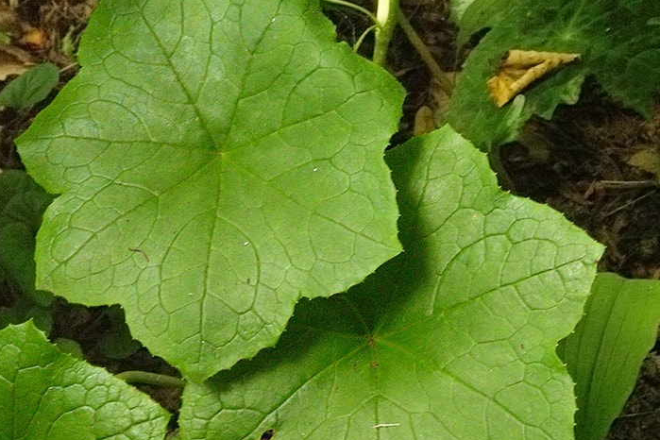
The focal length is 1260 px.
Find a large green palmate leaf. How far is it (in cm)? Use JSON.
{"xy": [411, 366], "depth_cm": 66.3}
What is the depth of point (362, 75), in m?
0.68
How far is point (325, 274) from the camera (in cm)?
64.8
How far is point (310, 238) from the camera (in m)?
0.66
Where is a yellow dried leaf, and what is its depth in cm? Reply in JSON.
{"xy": [523, 72], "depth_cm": 84.2}
